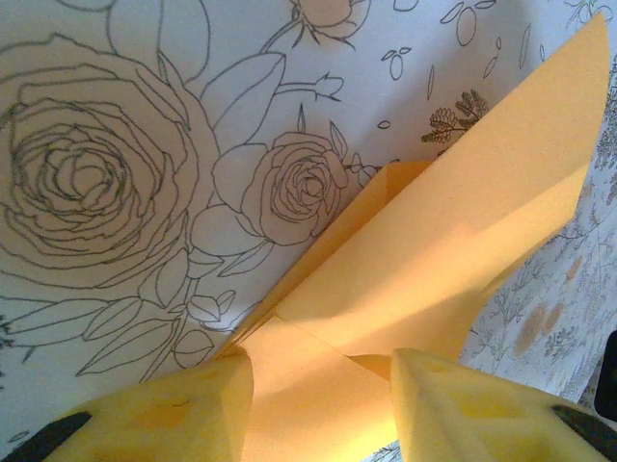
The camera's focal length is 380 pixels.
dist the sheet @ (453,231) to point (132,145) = 9.4 centimeters.
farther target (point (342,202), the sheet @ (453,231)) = The sheet @ (453,231).
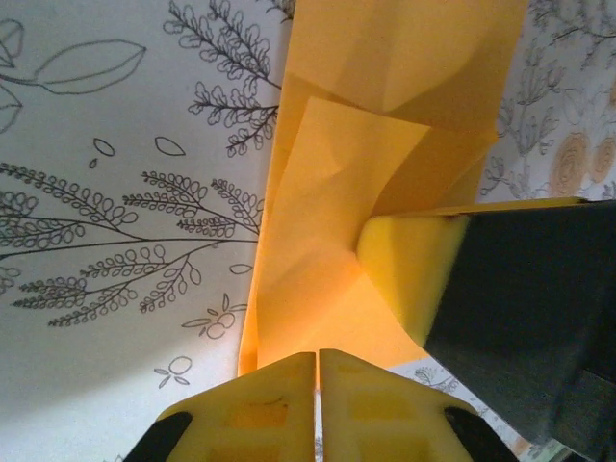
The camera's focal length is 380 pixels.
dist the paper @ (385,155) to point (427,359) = 10.1 centimeters.
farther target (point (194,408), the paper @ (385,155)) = The paper @ (385,155).
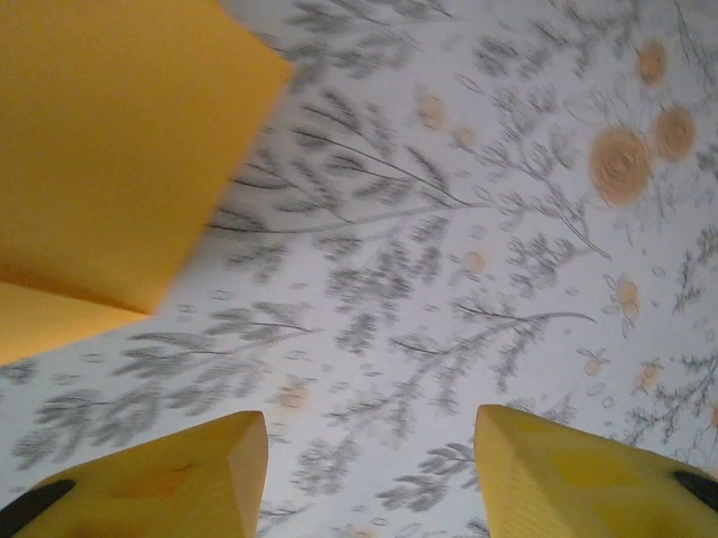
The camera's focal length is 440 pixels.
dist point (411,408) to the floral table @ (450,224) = 8.2 centimeters.
